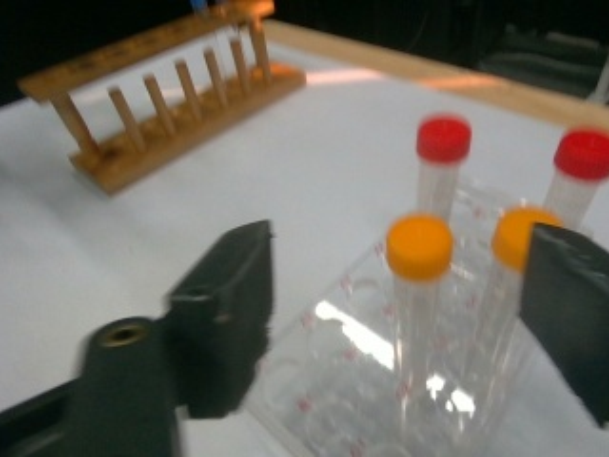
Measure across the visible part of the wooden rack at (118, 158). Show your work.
Real span ≈ 19.2 cm
Edge pixels: (71, 134), (265, 46)
Apparent span = √((265 - 71)² + (134 - 46)²) = 213 px
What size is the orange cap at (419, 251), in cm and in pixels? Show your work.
Real span ≈ 2.1 cm
Edge pixels: (419, 214), (419, 280)
Apparent span = 280 - 214 = 66 px
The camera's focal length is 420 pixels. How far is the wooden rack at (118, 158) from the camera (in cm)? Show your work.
Distance from the camera = focal length · real span / apparent span = 420 · 19.2 / 213 = 37.9 cm
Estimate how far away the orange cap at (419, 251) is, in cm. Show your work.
Distance from the camera = focal length · real span / apparent span = 420 · 2.1 / 66 = 13.4 cm
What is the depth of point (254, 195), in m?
0.336
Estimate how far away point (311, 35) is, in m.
0.626
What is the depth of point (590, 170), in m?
0.145
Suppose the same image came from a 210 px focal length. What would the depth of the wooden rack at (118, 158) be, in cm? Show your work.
Distance from the camera = focal length · real span / apparent span = 210 · 19.2 / 213 = 18.9 cm
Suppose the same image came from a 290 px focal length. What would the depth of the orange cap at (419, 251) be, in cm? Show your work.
Distance from the camera = focal length · real span / apparent span = 290 · 2.1 / 66 = 9.2 cm
